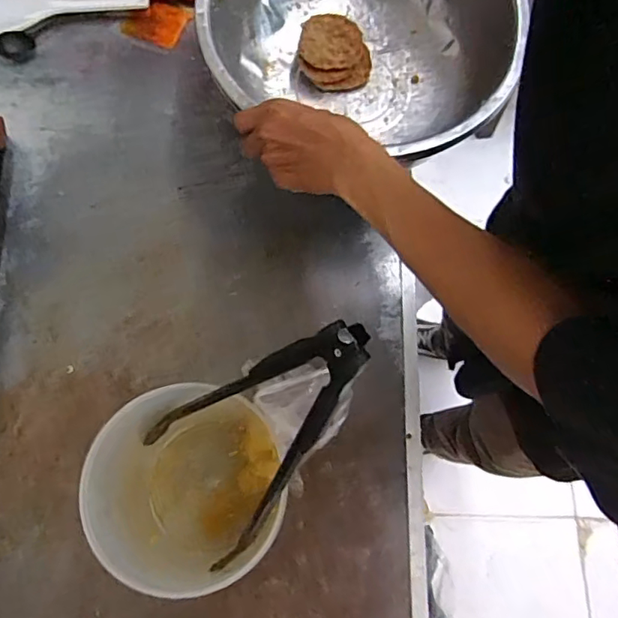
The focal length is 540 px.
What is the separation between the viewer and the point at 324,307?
2.073 feet

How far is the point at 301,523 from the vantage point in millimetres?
560

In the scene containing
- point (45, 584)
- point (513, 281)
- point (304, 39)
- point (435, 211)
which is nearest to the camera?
point (513, 281)

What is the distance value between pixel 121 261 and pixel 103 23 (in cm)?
33.5

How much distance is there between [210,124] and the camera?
693mm

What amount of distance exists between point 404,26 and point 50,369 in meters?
0.61

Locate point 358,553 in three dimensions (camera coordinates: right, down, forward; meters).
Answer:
(0.051, 0.248, 0.553)

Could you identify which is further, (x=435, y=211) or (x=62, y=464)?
(x=62, y=464)

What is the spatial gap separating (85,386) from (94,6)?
0.50 metres

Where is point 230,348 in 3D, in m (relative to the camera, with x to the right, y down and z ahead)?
(-0.088, 0.044, 0.612)

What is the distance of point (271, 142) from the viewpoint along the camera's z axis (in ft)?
1.53

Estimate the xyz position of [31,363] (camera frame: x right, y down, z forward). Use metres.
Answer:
(-0.309, 0.061, 0.606)

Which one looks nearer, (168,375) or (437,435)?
(168,375)

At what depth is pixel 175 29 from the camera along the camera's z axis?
2.371ft

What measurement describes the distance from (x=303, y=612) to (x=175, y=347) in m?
0.30

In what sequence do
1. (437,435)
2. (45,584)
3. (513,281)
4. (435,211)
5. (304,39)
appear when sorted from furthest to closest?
(437,435)
(304,39)
(45,584)
(435,211)
(513,281)

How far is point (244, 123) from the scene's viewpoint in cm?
49.7

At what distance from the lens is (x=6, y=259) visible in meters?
0.64

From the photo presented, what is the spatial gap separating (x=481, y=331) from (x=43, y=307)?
19.75 inches

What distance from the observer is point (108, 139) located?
0.69 meters

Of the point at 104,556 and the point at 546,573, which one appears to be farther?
the point at 546,573

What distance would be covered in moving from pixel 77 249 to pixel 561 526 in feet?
4.33

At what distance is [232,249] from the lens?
659mm
